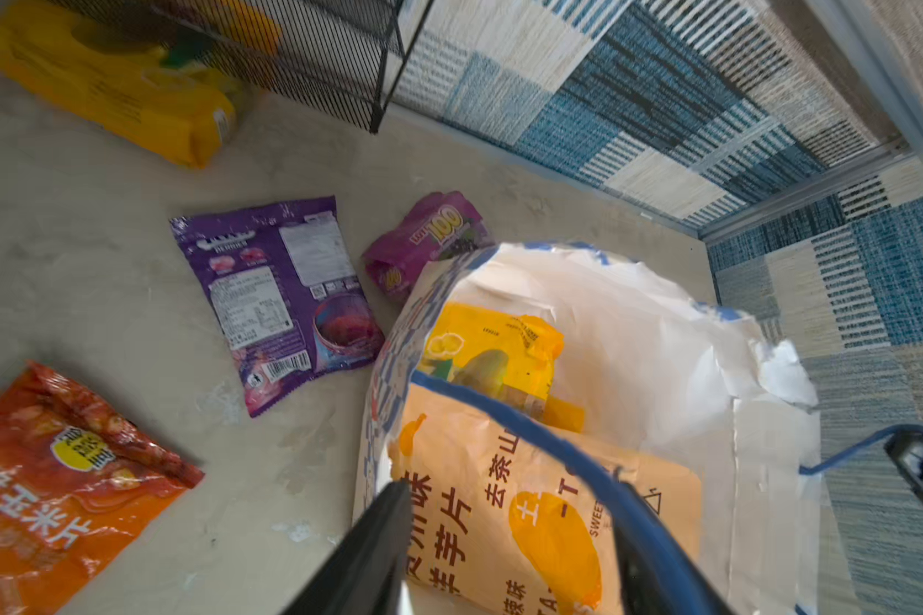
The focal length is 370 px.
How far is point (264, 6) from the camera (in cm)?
37.5
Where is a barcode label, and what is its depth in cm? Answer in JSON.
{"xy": [296, 362], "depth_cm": 33.3}
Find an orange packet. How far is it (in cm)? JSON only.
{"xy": [90, 479], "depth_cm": 24.6}
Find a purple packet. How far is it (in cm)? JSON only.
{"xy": [266, 256], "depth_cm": 34.4}
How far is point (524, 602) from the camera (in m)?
0.247
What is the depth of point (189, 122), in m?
0.307
